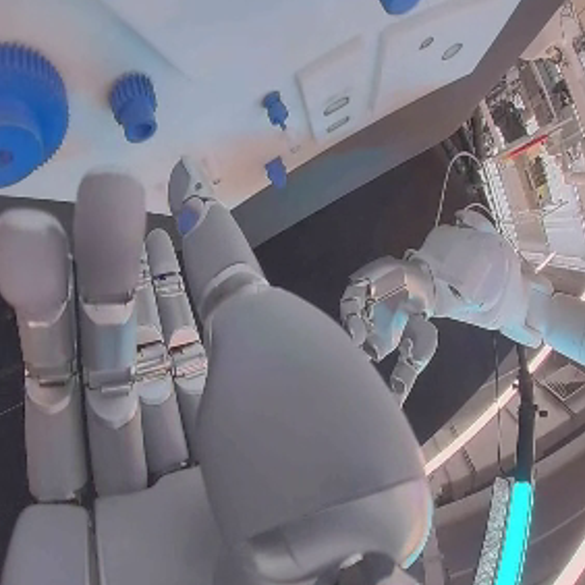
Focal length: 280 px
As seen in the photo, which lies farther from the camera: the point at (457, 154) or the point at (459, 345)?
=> the point at (459, 345)
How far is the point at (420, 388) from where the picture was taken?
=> 1.32 metres
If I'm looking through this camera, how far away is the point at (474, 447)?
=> 2.87 metres
